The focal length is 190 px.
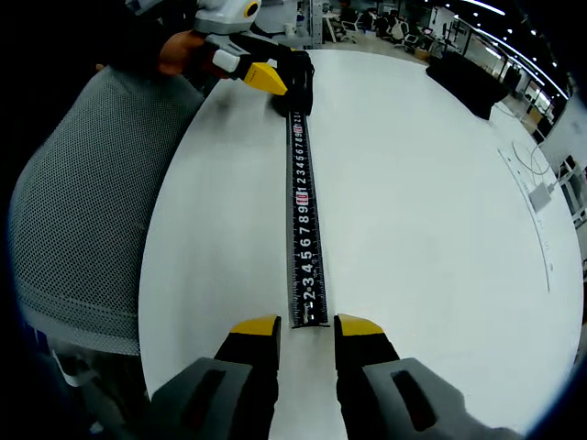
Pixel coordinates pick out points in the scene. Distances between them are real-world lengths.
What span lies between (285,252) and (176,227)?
119mm

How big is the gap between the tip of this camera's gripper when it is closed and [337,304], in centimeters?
2.6

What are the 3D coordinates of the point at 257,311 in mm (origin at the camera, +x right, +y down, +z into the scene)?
(-34, 67, 138)

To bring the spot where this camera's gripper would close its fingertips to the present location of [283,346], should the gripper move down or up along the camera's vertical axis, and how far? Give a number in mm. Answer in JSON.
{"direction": "down", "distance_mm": 29}

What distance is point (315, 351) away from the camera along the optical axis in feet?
0.40

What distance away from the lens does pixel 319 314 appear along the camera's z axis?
12.2cm

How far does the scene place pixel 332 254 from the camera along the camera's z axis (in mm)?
154

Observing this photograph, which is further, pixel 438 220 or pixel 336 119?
pixel 336 119

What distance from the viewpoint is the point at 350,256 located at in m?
0.15

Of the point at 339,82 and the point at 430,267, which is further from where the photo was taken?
the point at 339,82

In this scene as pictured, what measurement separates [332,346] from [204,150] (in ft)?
0.85

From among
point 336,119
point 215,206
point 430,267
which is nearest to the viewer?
point 430,267

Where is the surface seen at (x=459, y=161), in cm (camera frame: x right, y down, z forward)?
(22.1, -8.9, 19.6)

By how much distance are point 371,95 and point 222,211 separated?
29.5 cm

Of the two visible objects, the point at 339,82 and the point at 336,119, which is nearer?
the point at 336,119

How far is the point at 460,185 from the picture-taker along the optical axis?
17.9 centimetres

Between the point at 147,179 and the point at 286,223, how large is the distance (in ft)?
0.73

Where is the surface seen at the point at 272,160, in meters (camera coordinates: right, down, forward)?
(-0.031, -0.069, 0.200)

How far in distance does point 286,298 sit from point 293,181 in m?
0.10

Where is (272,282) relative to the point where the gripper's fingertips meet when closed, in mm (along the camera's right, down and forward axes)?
(-27, -16, 21)

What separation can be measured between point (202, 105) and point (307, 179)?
28.7cm

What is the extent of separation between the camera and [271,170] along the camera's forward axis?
0.19m

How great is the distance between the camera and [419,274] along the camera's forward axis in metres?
0.14

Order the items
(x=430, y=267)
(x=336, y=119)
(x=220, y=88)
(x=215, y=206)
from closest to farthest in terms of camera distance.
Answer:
(x=430, y=267), (x=215, y=206), (x=336, y=119), (x=220, y=88)

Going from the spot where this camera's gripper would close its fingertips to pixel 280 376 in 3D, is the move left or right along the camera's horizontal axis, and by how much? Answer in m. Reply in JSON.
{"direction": "left", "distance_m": 0.020}

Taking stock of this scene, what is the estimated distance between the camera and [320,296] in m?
0.13

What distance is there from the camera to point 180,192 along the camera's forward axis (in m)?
0.19
